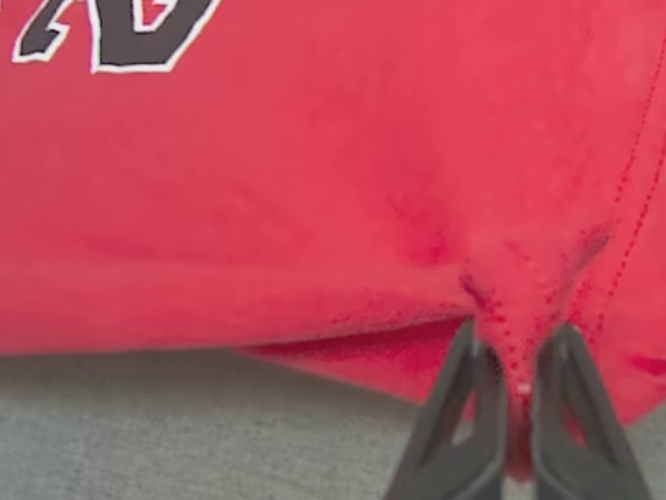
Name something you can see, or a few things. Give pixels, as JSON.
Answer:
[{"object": "bunched red garment", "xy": [227, 38]}]

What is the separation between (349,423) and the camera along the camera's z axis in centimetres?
17.1

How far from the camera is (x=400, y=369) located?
0.146 meters

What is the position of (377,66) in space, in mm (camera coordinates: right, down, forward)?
(10, -40, 178)

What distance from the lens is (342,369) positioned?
6.15 inches

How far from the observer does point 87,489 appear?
7.72 inches

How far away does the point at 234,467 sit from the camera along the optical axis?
0.590 feet

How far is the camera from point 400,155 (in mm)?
166

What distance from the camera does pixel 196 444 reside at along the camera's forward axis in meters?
0.186

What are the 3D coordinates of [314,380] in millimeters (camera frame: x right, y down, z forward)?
(-4, 28, 179)

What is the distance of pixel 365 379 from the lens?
0.502 ft
